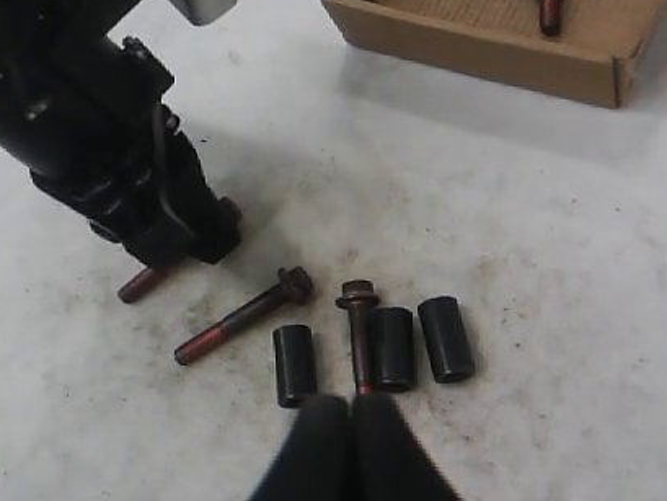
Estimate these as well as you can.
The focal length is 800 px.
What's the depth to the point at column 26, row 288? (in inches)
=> 17.3
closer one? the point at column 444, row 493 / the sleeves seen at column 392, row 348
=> point at column 444, row 493
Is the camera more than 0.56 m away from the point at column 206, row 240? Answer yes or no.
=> no
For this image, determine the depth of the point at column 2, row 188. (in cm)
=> 47.4
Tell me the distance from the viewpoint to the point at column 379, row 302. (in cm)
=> 36.5
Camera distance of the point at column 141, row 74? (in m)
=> 0.319
